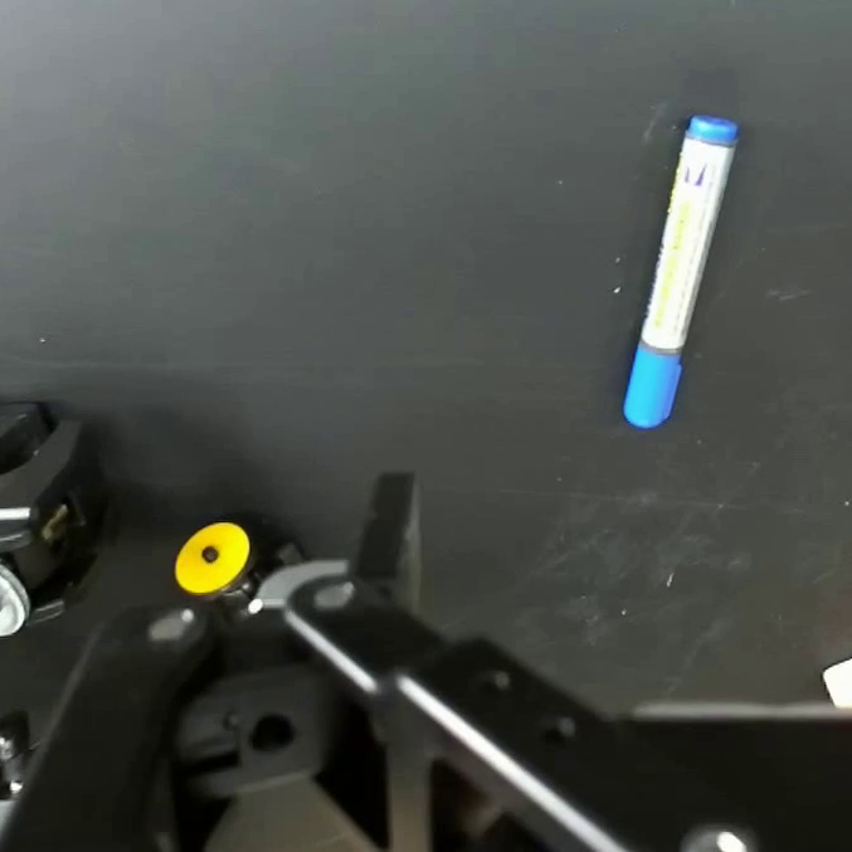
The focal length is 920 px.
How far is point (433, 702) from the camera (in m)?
0.089
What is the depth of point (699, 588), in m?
0.460
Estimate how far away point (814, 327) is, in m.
0.390
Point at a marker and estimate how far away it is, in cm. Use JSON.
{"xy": [710, 136], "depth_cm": 33.5}
